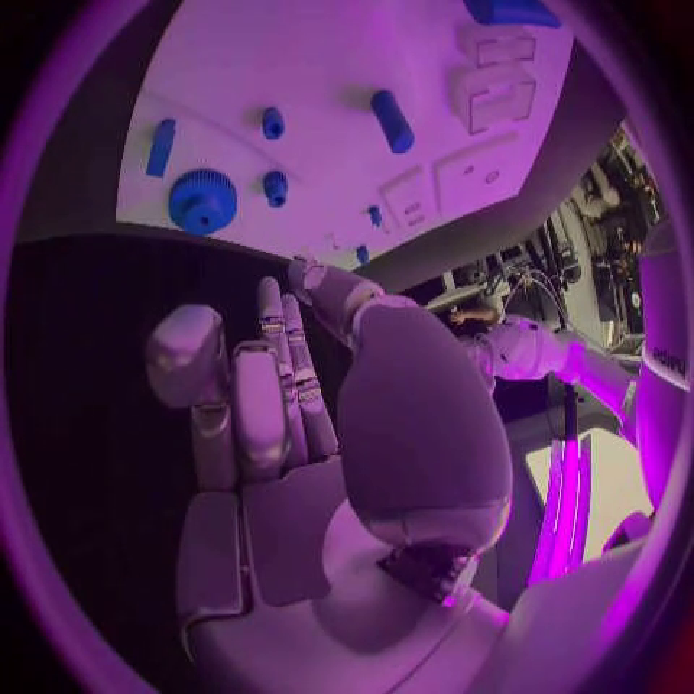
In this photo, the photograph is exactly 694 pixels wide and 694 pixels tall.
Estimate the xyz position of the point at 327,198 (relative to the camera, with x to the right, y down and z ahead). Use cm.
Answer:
(-1.5, -13.0, 19.3)

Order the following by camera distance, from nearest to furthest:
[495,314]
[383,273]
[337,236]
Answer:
[337,236] < [383,273] < [495,314]

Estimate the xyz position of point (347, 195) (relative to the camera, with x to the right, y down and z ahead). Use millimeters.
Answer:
(7, -136, 196)

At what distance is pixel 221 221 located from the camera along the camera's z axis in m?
0.142

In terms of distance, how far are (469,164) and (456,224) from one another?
0.173m

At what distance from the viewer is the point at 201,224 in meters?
0.133

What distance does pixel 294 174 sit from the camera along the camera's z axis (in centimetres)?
14.7

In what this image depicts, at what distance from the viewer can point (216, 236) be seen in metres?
0.182

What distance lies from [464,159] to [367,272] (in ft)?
1.001

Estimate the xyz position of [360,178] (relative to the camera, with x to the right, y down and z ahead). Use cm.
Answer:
(2.0, -13.9, 17.4)

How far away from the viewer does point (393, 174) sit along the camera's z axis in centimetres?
17.5

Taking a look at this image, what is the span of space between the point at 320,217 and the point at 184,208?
151 millimetres

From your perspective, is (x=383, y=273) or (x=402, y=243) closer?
(x=402, y=243)

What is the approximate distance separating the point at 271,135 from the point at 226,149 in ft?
0.145

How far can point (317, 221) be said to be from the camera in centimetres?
22.7

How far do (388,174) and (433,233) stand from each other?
21.0cm

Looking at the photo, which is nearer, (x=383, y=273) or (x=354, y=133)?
(x=354, y=133)

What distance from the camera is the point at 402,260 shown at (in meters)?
0.441

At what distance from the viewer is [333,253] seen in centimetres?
31.8

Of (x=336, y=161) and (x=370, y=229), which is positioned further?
(x=370, y=229)

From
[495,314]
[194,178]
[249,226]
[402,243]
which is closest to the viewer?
[194,178]

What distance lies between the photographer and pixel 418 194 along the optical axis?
21.0cm

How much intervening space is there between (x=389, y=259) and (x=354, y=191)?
0.238m
